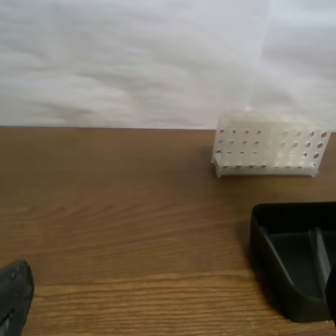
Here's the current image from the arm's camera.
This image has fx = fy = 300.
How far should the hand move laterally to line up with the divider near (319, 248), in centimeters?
16.4 right
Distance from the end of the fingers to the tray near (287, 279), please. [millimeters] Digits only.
214
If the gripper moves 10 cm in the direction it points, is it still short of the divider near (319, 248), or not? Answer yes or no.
yes
